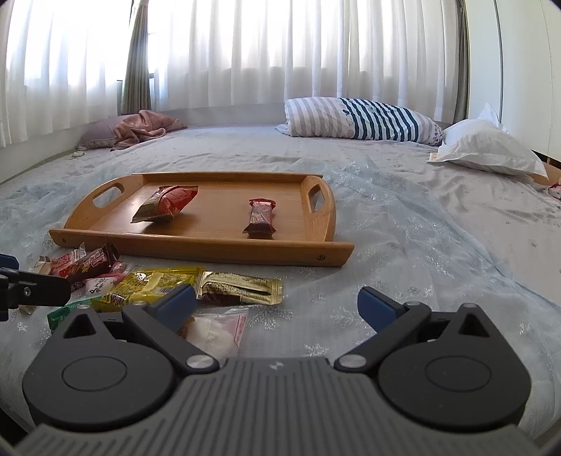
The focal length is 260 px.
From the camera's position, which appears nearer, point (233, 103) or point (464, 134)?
point (464, 134)

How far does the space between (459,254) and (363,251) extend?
0.13 metres

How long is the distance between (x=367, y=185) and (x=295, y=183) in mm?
130

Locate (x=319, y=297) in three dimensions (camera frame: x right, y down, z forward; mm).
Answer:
(35, 61, 210)

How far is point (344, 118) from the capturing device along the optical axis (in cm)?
119.8

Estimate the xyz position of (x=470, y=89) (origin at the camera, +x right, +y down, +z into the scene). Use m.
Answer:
(1.306, -0.913, 1.246)

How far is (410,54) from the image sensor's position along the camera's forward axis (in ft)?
4.44

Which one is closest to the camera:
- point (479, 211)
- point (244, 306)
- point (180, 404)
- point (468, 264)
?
point (180, 404)

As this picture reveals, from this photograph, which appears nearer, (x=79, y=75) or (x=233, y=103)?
(x=79, y=75)

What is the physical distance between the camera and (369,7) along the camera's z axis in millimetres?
1241

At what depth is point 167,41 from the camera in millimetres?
1410

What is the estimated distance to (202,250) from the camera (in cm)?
25.0

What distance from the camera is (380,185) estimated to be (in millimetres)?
459

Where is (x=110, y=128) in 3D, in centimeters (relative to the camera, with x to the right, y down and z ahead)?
(-86.9, -49.3, 108.8)

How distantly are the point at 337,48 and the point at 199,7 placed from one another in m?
1.02

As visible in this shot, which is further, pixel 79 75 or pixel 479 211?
pixel 79 75

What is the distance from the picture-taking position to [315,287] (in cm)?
22.1

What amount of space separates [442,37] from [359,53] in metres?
0.70

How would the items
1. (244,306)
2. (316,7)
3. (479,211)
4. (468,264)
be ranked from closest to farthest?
(244,306) → (468,264) → (479,211) → (316,7)

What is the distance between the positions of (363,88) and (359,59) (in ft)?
0.69

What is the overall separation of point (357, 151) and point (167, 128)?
118.2 centimetres

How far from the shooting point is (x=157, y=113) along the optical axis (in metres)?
1.49

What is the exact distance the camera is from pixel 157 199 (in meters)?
0.30
